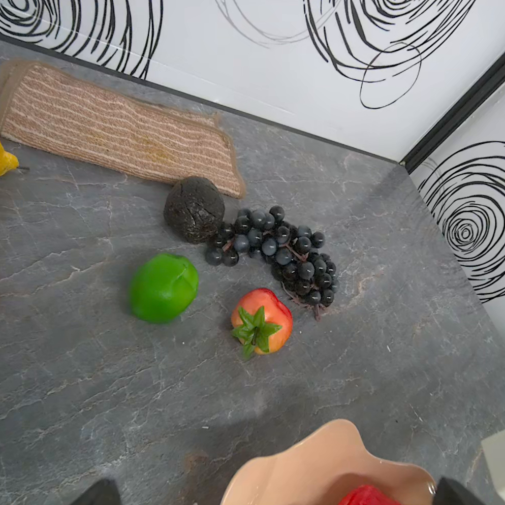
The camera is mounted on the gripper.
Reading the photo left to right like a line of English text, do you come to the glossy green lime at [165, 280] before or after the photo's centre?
before
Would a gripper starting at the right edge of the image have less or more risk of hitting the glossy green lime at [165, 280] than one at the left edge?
less
